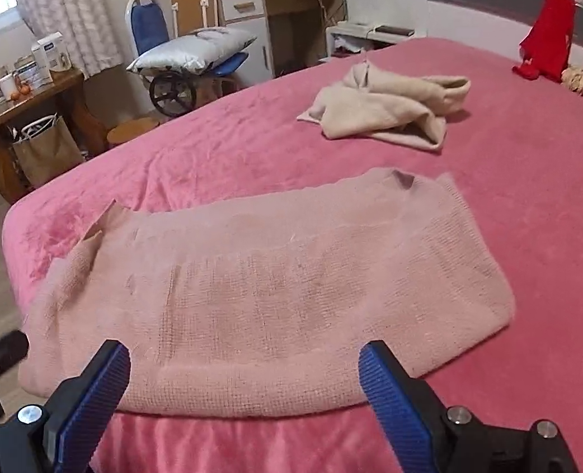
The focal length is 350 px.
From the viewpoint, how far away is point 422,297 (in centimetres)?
28.9

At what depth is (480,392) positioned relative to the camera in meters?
0.251

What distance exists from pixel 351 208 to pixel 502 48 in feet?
5.209

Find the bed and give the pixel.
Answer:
(558, 250)

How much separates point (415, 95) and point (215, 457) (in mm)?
619

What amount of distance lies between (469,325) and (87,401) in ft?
0.988

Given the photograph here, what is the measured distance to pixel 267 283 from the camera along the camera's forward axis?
1.032 feet

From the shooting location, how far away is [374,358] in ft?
0.361

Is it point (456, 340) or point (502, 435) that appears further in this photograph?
point (456, 340)

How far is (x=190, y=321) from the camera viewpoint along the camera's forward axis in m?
0.299

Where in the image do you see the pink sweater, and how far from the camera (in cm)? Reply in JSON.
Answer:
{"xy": [261, 300], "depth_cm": 30.6}

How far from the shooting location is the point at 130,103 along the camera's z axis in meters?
1.773

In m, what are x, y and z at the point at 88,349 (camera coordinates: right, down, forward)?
(-0.192, 0.109, 0.277)

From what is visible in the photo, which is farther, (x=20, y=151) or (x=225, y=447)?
(x=20, y=151)

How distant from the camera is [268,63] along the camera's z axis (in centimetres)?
178.3

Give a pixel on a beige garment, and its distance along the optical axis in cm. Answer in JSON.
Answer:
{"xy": [384, 110], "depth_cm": 55.3}

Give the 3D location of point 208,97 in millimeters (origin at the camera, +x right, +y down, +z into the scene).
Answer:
(-302, -538, 1221)

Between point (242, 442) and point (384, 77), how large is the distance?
0.621 metres

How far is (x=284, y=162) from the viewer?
0.530m

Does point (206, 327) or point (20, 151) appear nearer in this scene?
point (206, 327)
